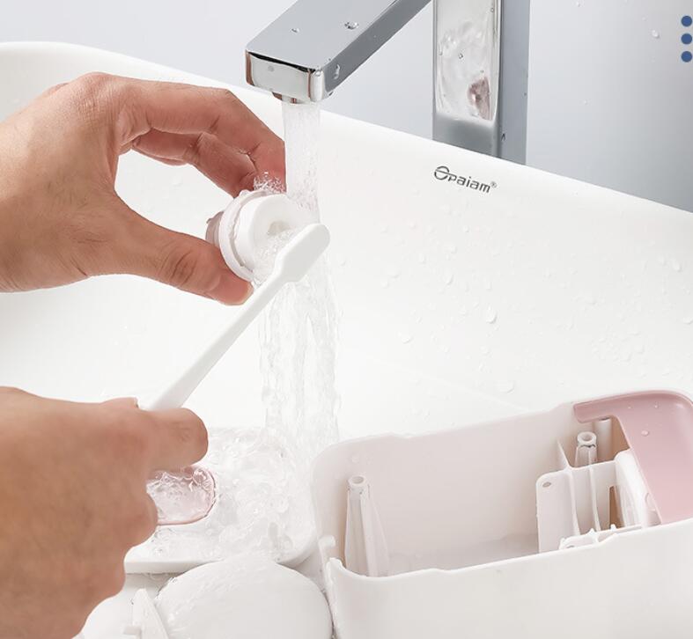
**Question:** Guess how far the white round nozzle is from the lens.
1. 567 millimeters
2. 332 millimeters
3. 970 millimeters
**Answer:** 3

